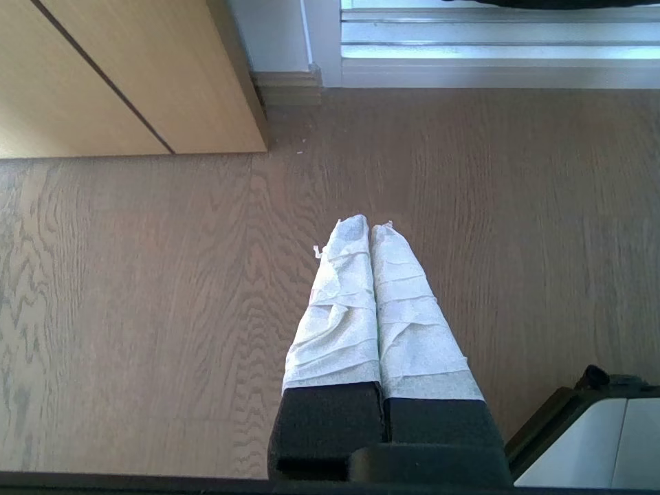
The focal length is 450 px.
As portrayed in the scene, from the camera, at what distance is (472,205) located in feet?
2.354

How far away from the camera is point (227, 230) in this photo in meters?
0.717

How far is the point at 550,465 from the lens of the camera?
0.408 meters

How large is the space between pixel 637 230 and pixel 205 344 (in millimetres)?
692

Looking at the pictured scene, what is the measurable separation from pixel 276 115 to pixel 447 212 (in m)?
0.327

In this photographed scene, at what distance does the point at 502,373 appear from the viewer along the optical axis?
2.158 ft

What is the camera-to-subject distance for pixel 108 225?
0.723 m

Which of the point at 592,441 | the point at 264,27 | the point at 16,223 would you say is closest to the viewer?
the point at 592,441

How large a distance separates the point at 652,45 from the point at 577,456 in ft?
2.087

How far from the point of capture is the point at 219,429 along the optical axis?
2.127ft

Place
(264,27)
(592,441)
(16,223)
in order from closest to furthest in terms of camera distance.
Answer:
1. (592,441)
2. (264,27)
3. (16,223)

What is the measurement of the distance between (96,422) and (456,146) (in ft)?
2.318

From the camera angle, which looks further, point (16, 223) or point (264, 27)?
point (16, 223)

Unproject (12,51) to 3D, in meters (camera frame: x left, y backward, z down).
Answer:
(0.341, -0.473, -0.209)

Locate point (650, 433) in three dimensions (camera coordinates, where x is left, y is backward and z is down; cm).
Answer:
(-28.6, -39.9, 16.6)

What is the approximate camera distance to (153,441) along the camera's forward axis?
646 millimetres

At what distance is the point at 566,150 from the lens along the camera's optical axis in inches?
28.96

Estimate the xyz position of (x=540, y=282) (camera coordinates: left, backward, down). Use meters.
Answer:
(-0.321, -0.687, 0.055)

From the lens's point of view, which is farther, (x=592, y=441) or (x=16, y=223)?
(x=16, y=223)

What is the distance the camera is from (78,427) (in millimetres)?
654

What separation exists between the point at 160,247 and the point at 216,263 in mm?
97

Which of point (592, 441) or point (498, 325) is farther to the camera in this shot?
point (498, 325)

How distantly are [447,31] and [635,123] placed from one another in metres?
0.347
